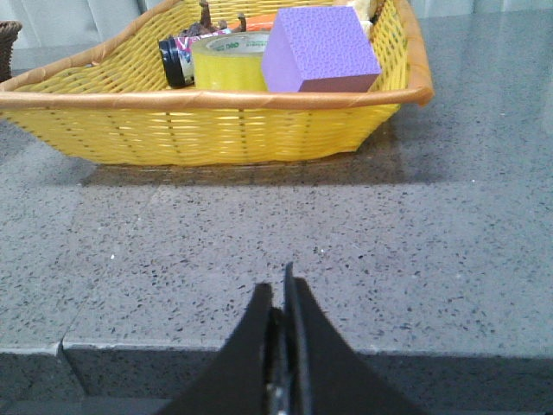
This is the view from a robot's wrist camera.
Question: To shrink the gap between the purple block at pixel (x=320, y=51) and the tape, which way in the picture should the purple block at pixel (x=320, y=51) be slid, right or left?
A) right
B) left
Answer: B

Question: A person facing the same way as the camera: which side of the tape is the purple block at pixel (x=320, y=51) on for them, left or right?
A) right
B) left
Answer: A

